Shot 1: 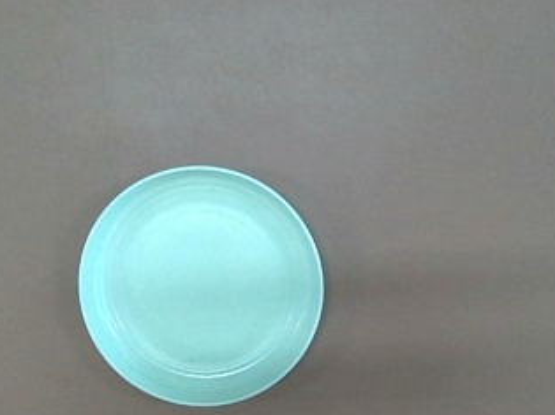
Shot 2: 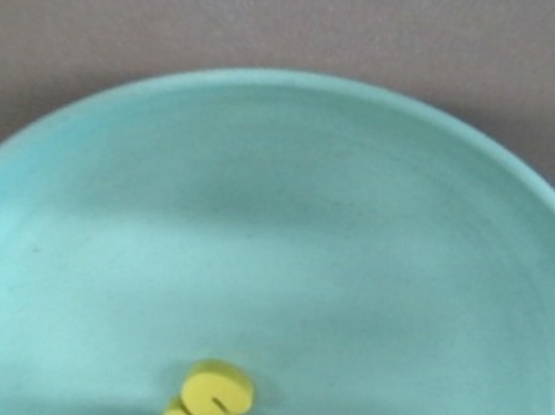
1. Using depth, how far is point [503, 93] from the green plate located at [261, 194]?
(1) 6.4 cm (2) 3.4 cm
1
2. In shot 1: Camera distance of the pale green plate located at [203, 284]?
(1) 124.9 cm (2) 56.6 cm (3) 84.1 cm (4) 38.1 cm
2
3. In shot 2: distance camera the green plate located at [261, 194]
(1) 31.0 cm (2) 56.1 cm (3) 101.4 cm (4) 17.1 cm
4
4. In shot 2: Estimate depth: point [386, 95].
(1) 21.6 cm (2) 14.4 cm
2
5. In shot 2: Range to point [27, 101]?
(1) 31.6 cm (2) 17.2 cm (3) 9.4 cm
2
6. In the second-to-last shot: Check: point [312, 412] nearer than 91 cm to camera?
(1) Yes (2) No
1
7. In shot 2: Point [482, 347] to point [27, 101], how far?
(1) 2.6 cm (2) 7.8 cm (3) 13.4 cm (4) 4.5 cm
3
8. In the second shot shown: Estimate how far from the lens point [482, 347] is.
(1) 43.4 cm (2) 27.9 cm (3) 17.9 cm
3
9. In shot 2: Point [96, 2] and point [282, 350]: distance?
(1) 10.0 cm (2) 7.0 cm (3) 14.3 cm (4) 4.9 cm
1
